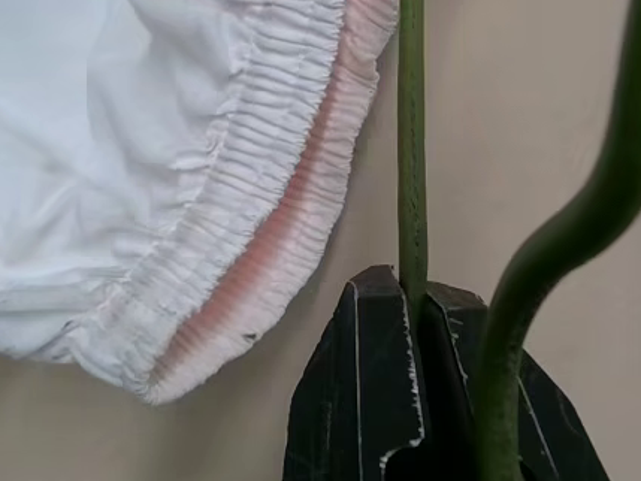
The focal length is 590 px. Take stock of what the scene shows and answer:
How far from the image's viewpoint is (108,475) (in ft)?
0.553

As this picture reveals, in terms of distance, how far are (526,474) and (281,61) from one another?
3.66 inches

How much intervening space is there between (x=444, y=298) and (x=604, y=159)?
0.106 ft

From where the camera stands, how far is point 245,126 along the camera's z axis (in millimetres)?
124

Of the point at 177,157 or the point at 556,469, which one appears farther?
the point at 177,157

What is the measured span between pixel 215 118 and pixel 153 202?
2.3cm

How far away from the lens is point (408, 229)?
0.286ft

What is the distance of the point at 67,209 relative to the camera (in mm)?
140

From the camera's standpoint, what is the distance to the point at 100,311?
0.415 ft

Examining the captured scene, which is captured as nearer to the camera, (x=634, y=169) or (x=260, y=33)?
(x=634, y=169)

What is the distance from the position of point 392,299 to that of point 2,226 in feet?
0.343

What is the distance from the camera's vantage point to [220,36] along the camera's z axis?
5.04 inches

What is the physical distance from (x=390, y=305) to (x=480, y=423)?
2.0 cm

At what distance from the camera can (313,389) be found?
67 millimetres

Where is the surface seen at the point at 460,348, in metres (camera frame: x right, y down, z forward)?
(0.016, 0.013, 0.068)

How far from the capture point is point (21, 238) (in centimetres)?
13.5

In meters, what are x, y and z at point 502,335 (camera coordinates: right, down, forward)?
(0.018, 0.009, 0.058)

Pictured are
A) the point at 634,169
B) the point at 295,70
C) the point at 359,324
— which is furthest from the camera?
the point at 295,70

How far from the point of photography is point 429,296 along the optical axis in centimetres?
7.9

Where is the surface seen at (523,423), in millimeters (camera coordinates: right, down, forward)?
(21, 19, 60)

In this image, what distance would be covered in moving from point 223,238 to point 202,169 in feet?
0.051

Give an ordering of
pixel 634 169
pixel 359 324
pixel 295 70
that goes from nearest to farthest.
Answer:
pixel 634 169
pixel 359 324
pixel 295 70

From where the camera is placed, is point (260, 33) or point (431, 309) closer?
point (431, 309)
